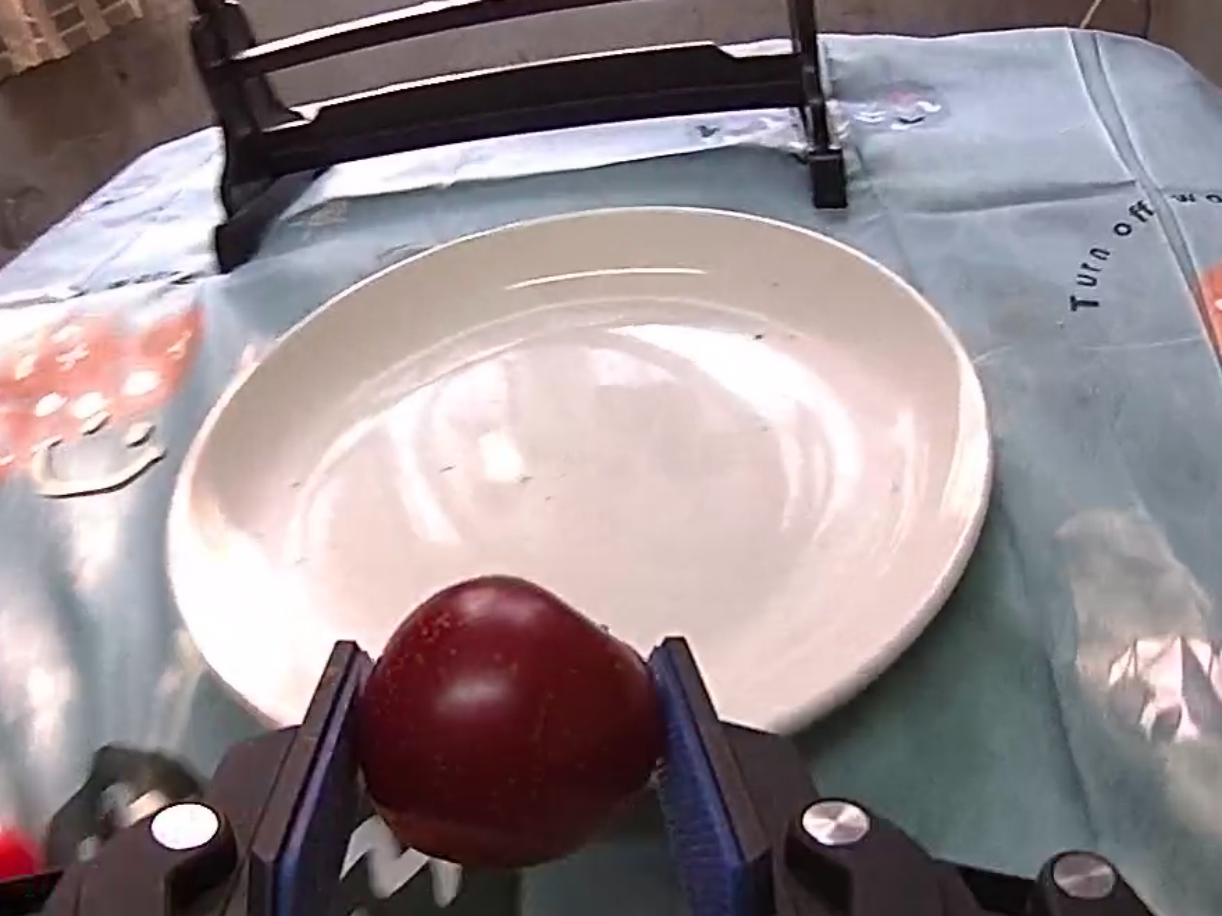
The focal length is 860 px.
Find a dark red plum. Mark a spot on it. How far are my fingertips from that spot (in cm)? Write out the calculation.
Where the fingertips would meet: pixel (519, 682), depth ~ 12.9 cm
Dark red plum: pixel (508, 723), depth ~ 9.6 cm
Forward = object depth - fingertip depth = 9.6 - 12.9 = -3.3 cm
Right of the fingertips ~ -0.2 cm
Down from the fingertips ~ -0.4 cm
Distance = sqrt(forward**2 + right**2 + down**2) = sqrt((-3.3)**2 + (-0.2)**2 + (-0.4)**2) = 3.3 cm
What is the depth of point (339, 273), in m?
0.423
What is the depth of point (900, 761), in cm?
18.0
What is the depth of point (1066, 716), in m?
0.166
